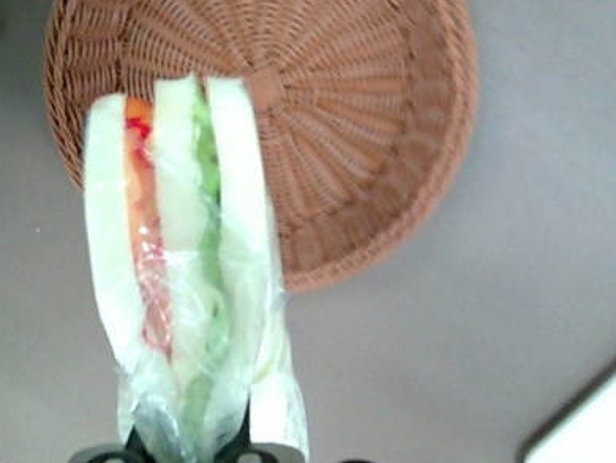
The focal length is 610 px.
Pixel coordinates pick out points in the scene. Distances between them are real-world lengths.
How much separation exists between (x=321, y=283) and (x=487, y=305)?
0.517 ft

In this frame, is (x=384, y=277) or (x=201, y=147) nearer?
(x=201, y=147)

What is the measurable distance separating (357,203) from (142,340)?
0.349m

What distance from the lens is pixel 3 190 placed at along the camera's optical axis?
0.499 meters

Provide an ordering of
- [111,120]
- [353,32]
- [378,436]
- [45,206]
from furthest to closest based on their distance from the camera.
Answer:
[378,436] → [45,206] → [353,32] → [111,120]

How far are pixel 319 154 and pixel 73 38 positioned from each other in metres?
0.193

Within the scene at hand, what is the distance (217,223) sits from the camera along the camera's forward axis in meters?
0.142

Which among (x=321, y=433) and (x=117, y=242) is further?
(x=321, y=433)

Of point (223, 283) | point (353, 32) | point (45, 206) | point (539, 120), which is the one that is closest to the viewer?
point (223, 283)

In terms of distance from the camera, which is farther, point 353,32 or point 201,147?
point 353,32

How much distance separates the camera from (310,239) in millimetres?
470

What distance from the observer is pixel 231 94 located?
0.523ft

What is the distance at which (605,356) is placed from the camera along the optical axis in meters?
0.535

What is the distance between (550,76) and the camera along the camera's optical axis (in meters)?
0.452

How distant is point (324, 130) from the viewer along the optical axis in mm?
455

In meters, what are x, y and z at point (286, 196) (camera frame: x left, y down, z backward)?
(0.017, -0.027, -0.473)

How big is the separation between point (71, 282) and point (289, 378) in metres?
0.433

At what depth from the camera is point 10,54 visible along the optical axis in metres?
0.458

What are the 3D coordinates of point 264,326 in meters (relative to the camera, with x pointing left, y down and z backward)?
(0.010, 0.021, -0.137)

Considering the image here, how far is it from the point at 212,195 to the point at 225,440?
5.5cm

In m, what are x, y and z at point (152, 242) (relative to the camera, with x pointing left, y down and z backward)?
(0.036, 0.002, -0.140)

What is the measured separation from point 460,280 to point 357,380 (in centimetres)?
12.9

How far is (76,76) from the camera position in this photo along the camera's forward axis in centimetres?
42.4
